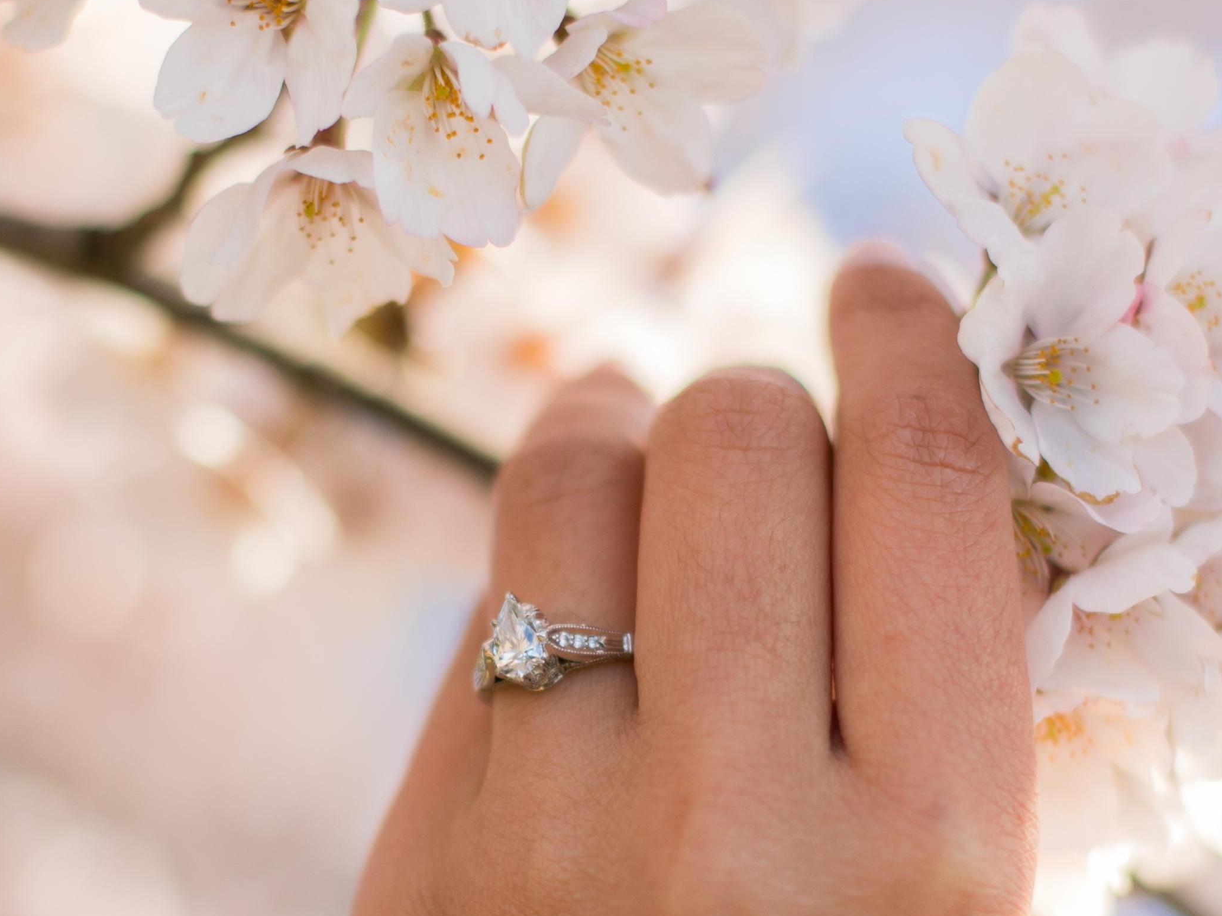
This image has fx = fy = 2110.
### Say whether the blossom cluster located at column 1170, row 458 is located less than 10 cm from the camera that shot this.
No.

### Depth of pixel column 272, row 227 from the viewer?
About 25.3 cm.

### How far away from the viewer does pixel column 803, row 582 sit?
About 26.2 cm.

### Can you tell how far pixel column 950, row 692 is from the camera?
About 25.4 cm.

